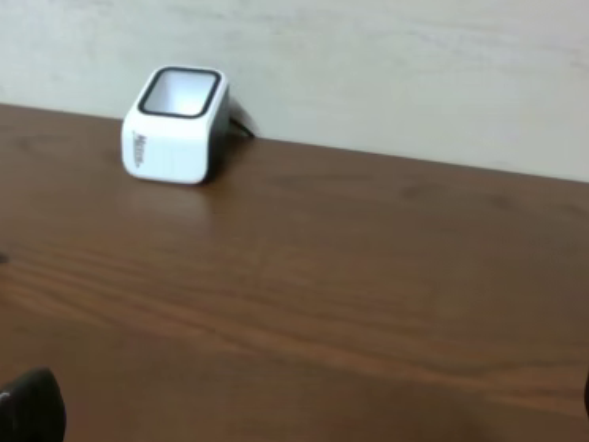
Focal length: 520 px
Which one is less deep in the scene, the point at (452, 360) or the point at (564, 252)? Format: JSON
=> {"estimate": "point at (452, 360)"}
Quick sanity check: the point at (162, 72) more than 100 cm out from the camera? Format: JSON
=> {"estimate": false}
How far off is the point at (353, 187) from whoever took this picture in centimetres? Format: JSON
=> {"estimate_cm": 52.9}
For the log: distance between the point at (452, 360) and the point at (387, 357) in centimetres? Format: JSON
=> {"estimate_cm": 4.2}
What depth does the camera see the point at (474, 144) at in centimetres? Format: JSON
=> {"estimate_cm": 57.5}
